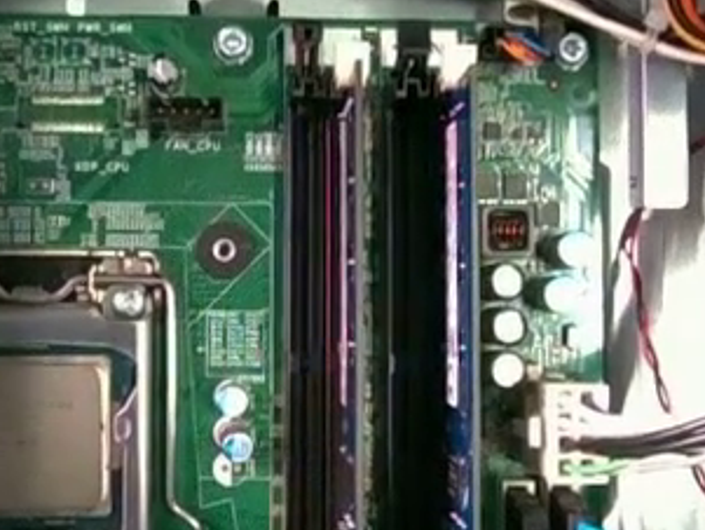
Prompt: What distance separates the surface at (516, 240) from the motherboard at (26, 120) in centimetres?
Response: About 10.5 centimeters.

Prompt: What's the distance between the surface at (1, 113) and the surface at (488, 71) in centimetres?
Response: 10.3 centimeters or so.

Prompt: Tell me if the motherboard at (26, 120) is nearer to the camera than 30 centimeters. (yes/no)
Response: Yes.

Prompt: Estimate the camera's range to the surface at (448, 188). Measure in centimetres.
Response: Roughly 17.9 centimeters from the viewpoint.

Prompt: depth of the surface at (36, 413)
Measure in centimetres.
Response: Looks like 18.3 centimeters.

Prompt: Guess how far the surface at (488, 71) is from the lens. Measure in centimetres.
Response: It's 20.1 centimeters away.

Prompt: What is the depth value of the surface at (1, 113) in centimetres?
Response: 19.1 centimeters from the camera.

